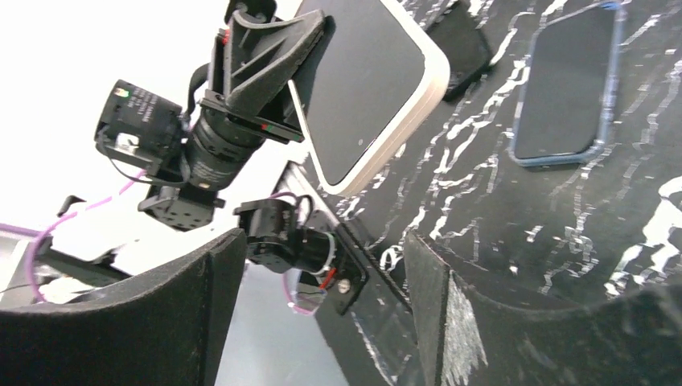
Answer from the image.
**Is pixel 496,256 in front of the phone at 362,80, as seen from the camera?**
No

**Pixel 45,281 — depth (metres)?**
0.430

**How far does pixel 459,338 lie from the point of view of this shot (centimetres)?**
7.9

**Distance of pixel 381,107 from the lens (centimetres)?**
13.6

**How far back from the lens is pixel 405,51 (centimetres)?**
13.1

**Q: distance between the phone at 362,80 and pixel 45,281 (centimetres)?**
49.6

